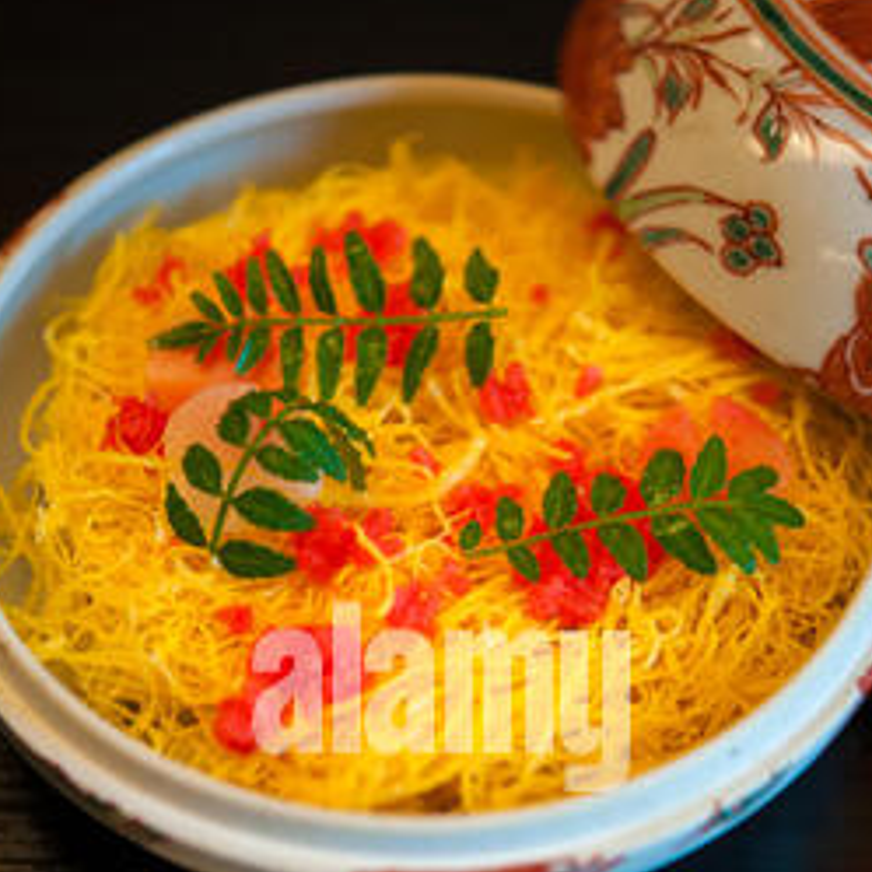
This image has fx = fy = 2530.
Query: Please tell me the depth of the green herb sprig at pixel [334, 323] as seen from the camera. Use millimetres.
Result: 339
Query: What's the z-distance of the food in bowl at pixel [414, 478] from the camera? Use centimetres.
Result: 33.7
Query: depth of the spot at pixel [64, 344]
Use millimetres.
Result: 350
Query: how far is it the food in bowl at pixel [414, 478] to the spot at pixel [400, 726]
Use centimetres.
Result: 4.1
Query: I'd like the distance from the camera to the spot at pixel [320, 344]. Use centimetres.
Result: 32.9
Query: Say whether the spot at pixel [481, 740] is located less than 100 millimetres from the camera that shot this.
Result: No.
